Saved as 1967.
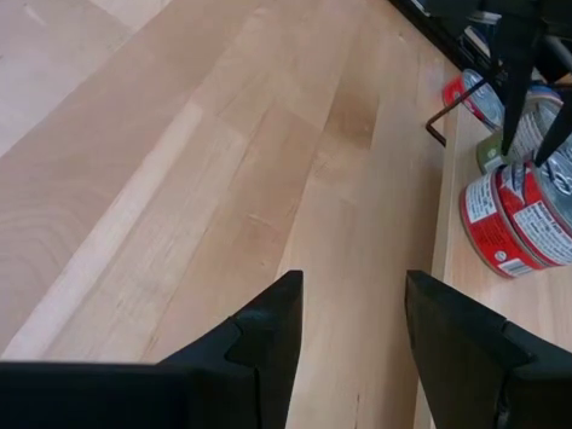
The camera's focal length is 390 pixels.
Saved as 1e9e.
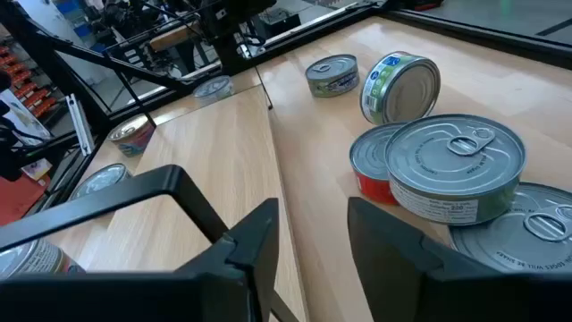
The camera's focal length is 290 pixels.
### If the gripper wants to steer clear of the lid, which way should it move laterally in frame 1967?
left

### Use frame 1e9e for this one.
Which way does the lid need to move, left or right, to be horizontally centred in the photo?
left

